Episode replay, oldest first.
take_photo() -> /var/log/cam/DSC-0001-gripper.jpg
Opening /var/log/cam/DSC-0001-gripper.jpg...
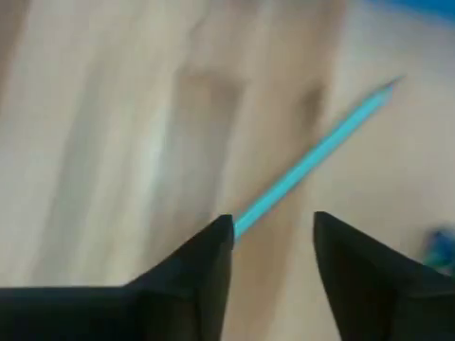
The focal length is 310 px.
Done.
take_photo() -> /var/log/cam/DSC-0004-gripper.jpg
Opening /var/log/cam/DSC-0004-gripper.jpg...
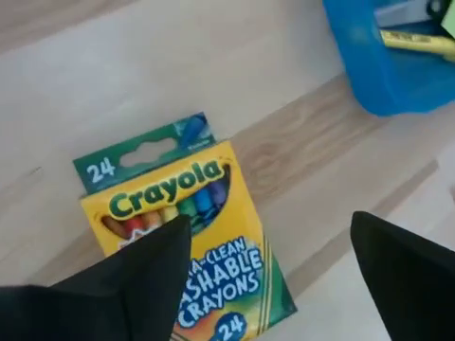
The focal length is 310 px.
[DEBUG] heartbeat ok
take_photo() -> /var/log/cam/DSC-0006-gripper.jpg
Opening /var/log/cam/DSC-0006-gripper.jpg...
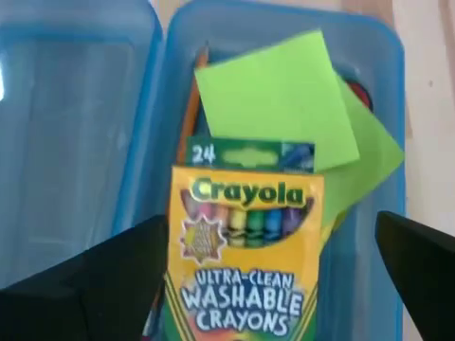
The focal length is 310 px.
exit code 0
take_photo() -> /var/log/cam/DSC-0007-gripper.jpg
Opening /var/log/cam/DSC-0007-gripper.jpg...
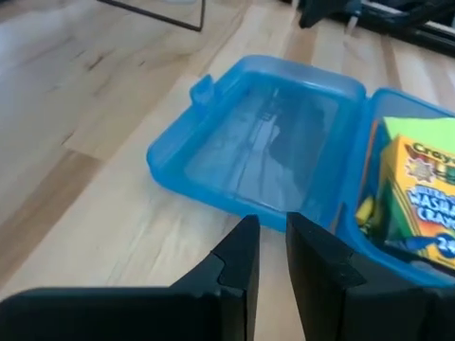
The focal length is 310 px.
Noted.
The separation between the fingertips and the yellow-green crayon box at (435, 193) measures 15.4 cm.
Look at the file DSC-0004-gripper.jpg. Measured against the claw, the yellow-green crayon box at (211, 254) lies left.
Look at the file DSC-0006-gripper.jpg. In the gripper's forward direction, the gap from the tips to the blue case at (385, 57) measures 9.4 cm.
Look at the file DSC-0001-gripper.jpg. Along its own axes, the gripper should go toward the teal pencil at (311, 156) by 2.5 cm right and 1.0 cm up.
